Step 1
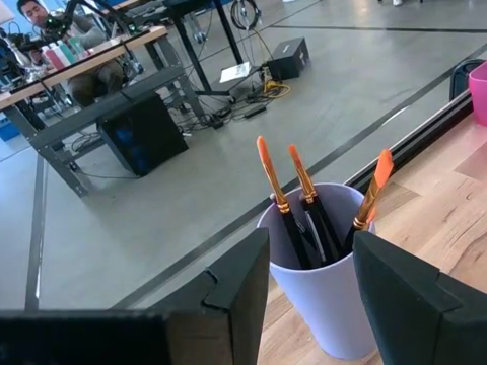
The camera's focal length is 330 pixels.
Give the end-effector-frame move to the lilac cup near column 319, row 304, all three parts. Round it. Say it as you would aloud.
right by one centimetre, down by nine centimetres, forward by seven centimetres
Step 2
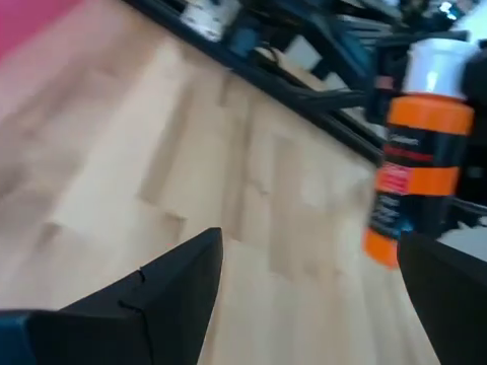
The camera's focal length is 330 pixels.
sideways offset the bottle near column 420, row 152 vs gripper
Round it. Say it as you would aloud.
right by five centimetres
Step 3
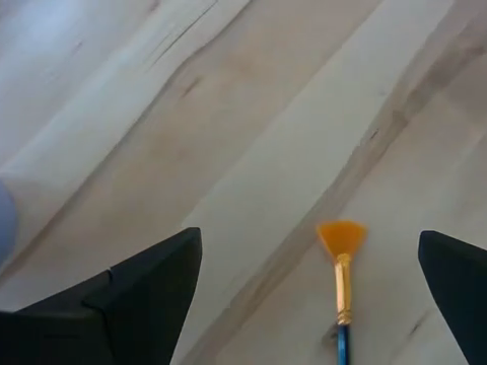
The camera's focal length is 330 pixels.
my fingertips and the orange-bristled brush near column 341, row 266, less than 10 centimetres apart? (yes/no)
yes
